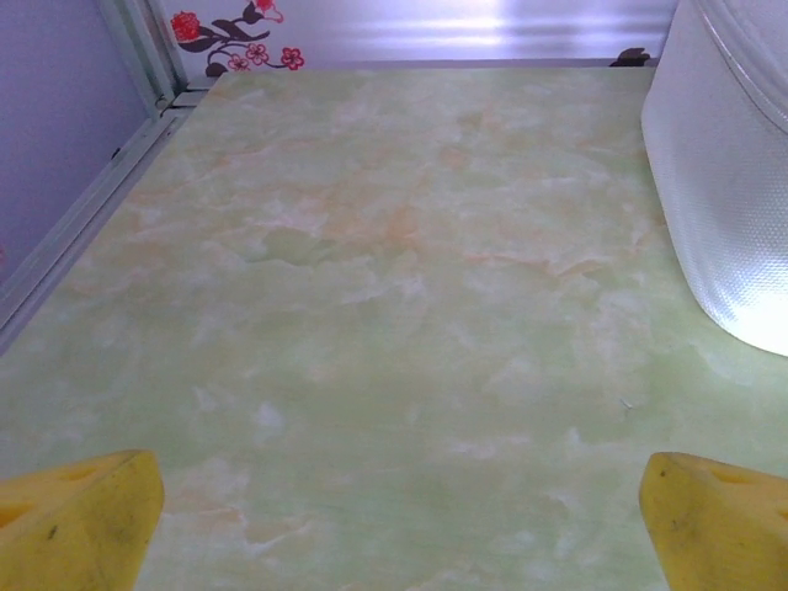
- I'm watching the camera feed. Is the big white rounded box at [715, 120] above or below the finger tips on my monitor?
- above
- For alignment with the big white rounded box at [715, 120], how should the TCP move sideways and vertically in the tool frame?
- right by 0.13 m; up by 0.04 m
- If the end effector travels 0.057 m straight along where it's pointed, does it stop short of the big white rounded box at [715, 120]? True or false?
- true
